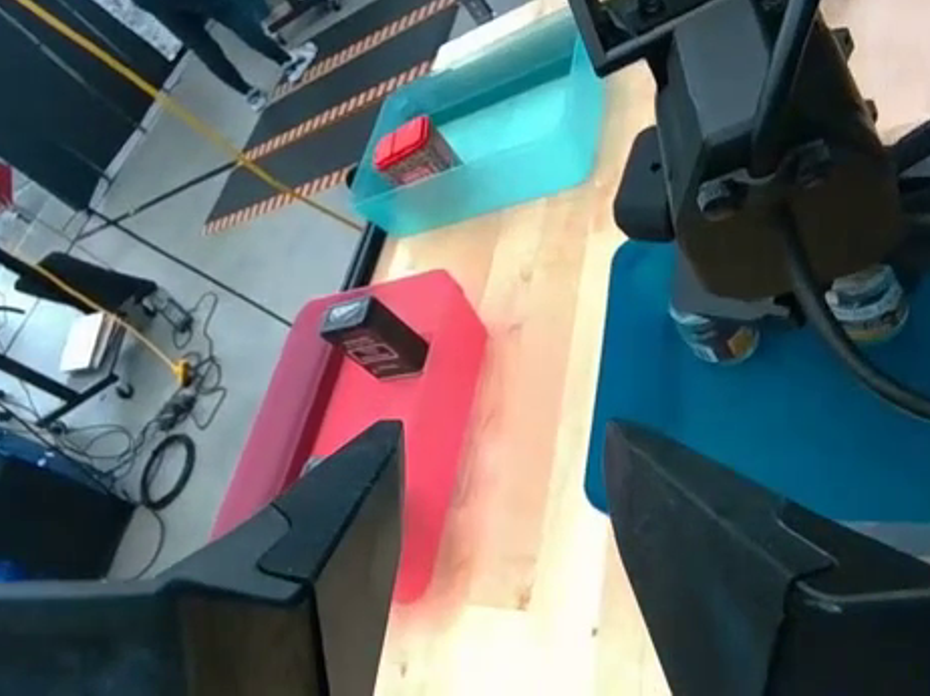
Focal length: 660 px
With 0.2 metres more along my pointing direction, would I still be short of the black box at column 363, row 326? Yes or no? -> Yes
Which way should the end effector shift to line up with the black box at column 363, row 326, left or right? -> left
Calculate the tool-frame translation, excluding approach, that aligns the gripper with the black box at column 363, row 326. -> Left 0.069 metres and down 0.116 metres
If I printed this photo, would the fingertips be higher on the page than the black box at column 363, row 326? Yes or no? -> No
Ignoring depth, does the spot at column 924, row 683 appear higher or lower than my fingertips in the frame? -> Lower
